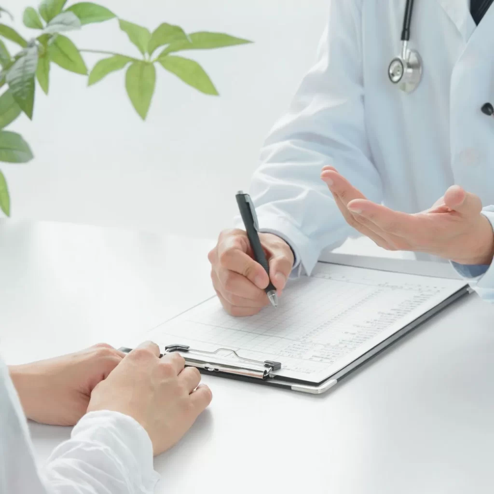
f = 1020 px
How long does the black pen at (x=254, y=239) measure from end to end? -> 5 inches
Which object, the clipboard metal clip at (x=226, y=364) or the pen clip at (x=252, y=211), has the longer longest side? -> The clipboard metal clip
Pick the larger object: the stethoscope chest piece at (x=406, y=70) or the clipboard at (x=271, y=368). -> The clipboard
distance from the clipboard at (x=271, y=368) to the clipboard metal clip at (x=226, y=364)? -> 2 inches
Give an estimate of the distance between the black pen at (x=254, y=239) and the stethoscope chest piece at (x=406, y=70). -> 14 inches
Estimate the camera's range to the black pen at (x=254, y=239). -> 47 inches
